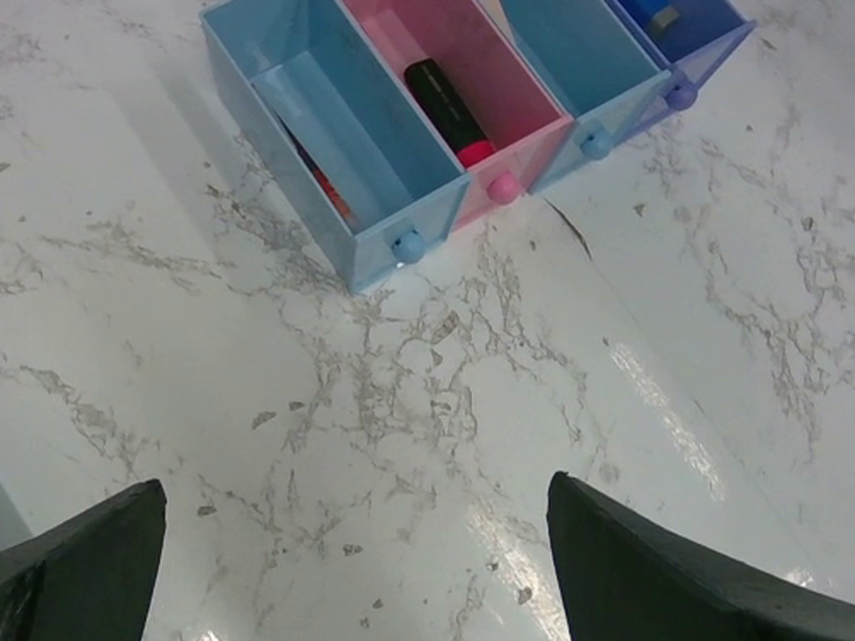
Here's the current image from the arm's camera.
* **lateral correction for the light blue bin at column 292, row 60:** left
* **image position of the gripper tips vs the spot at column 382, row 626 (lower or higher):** higher
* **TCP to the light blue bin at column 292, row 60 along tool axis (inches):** 15.2
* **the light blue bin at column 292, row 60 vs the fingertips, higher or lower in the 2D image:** higher
